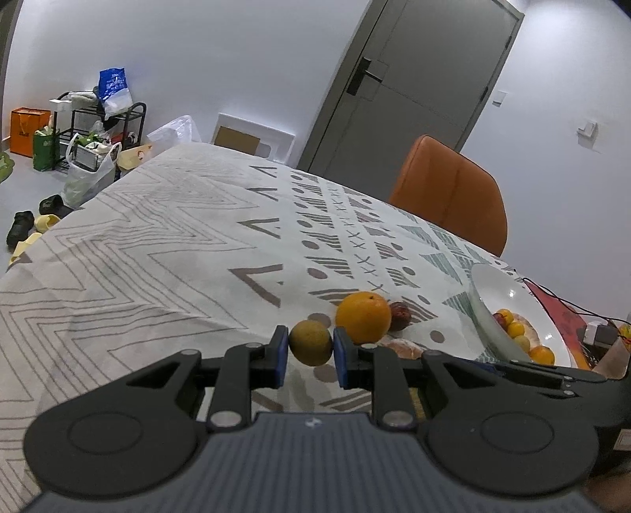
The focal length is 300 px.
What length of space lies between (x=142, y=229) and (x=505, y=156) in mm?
1608

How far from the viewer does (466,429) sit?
51mm

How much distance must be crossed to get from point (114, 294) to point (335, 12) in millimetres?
1687

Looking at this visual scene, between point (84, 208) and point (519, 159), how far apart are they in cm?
158.9

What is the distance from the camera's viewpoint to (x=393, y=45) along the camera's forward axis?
1240 mm

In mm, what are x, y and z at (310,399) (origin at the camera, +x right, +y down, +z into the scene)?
(-1, 81, 163)

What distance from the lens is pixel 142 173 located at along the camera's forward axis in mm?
289

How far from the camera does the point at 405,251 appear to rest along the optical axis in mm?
368

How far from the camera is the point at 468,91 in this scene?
1.375 metres

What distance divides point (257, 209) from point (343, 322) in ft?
0.553

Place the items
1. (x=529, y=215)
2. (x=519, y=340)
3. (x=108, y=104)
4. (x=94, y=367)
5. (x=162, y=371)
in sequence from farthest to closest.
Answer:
1. (x=108, y=104)
2. (x=529, y=215)
3. (x=519, y=340)
4. (x=94, y=367)
5. (x=162, y=371)

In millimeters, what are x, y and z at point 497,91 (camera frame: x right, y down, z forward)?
(1123, -1050, 1295)

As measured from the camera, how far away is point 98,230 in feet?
0.624

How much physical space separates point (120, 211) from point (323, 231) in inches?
8.62

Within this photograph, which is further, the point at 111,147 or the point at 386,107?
the point at 386,107

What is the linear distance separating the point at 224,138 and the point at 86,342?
1597 mm

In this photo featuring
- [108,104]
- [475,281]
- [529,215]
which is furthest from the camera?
[108,104]

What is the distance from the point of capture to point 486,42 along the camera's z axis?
116.5cm

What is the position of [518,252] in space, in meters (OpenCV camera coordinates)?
(0.904, -0.049, 1.058)

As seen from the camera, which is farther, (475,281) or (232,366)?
(475,281)

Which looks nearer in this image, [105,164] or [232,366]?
[232,366]

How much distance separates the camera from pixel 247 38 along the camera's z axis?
3.939 feet

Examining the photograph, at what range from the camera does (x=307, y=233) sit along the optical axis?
31.3cm
